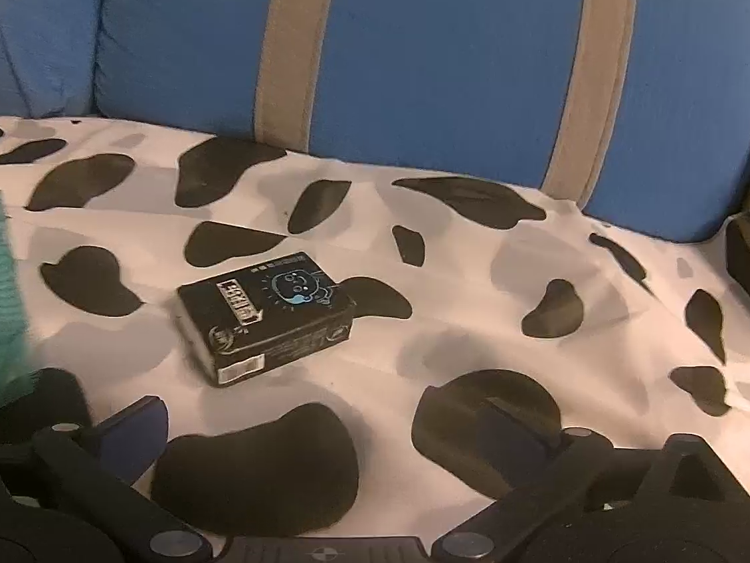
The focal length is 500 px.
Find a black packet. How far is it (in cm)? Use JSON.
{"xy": [265, 316], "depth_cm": 22.3}
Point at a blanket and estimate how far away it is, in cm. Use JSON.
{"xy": [464, 327], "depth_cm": 24.8}
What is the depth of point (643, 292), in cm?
24.8
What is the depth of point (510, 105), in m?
0.322
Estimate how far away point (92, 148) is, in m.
0.343
